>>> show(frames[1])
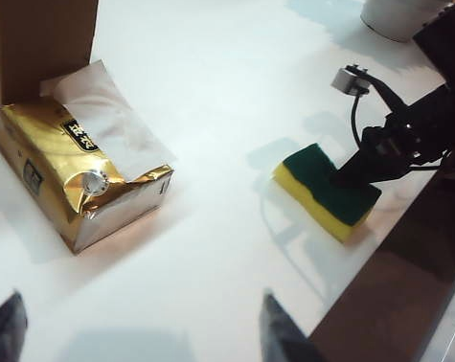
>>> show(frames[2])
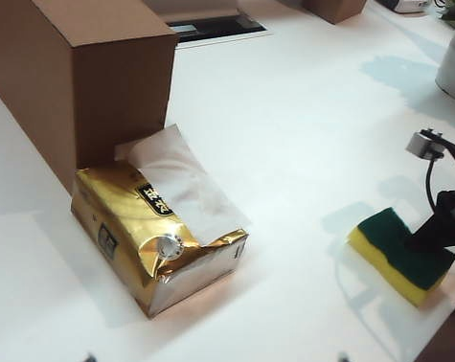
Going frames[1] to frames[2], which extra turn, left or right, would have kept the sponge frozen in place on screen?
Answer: right
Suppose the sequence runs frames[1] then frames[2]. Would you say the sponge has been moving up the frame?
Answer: no
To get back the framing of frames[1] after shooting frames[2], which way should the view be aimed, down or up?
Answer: down
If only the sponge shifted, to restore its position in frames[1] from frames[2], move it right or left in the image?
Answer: left
